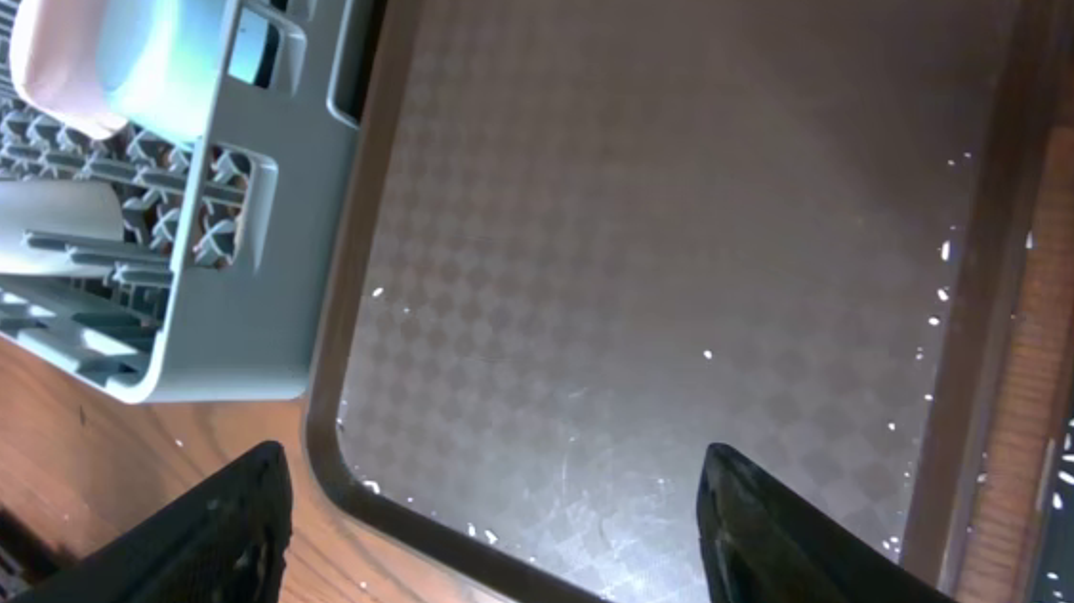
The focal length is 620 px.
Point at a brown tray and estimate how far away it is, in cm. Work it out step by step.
Location: (693, 195)
Opposite edges: (353, 177), (1010, 310)
Size in the image = sqrt((1010 - 353)**2 + (310 - 177)**2) = 670 px
Real size ~ 30.1 cm
Depth = focal length * real size / size in the image = 620 * 30.1 / 670 = 27.9 cm
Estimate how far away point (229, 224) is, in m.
0.320
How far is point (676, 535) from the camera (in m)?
0.260
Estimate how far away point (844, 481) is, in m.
0.233
